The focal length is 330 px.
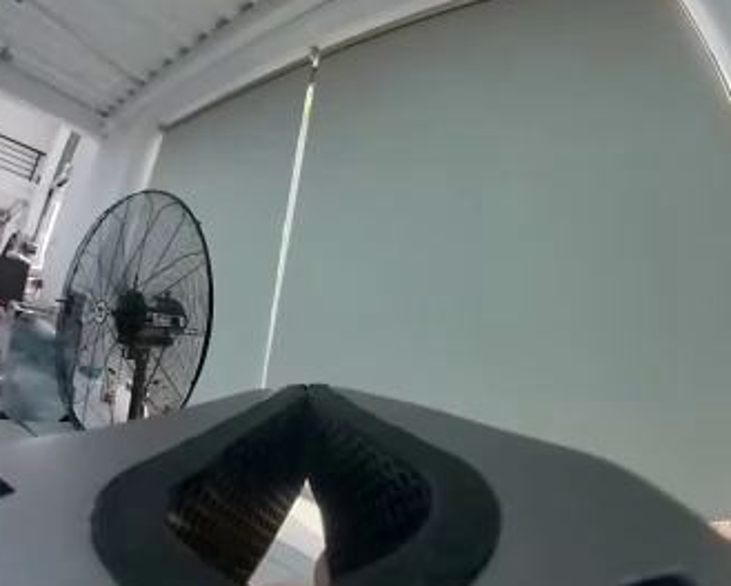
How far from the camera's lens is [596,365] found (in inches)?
34.50

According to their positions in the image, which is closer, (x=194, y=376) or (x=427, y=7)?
(x=194, y=376)

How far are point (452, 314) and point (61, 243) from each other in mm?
4022

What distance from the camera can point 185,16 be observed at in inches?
59.29

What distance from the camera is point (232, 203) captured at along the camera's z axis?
66.82 inches

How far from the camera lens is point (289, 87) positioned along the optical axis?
1626 mm

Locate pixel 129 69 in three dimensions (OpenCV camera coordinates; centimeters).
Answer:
(-199.3, -184.4, 197.0)

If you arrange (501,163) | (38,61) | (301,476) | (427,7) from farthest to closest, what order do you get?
1. (38,61)
2. (427,7)
3. (501,163)
4. (301,476)

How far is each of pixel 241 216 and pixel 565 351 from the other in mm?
1528

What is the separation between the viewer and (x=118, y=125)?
2505mm

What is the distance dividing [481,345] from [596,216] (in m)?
0.519

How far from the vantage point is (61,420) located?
6.371ft

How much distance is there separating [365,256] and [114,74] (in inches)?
113.81

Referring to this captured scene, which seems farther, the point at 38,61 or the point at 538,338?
the point at 38,61

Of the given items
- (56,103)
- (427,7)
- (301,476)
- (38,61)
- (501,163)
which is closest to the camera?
(301,476)

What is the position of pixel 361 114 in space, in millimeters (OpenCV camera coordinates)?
(-2, -801, 1362)

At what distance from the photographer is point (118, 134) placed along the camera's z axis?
2.457 metres

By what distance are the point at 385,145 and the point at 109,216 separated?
3.575 feet

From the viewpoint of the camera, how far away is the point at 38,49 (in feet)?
4.953

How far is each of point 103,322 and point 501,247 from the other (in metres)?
1.221

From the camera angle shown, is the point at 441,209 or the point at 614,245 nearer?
the point at 614,245

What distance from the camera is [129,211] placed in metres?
0.860

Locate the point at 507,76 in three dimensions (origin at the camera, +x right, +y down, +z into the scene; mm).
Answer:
(572, -786, 1066)
